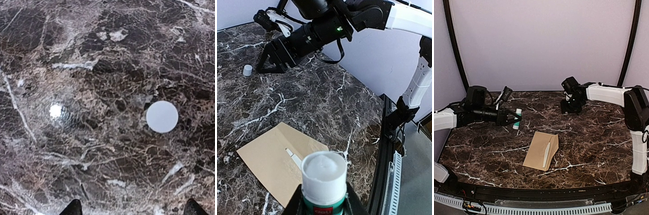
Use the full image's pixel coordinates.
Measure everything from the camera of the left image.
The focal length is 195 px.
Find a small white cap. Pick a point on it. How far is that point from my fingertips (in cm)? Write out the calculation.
Where the fingertips would meet: at (133, 209), depth ≈ 9.4 cm
Small white cap: at (162, 116), depth ≈ 14.0 cm
Ahead = object depth − fingertip depth = 14.0 − 9.4 = 4.6 cm
Right of the fingertips ≈ 2.1 cm
Down from the fingertips ≈ -4.7 cm
Distance = √(ahead² + right² + down²) = √(4.6² + 2.1² + (-4.7)²) = 6.9 cm
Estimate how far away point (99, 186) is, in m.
0.162
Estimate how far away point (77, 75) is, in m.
0.170
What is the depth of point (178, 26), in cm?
16.4
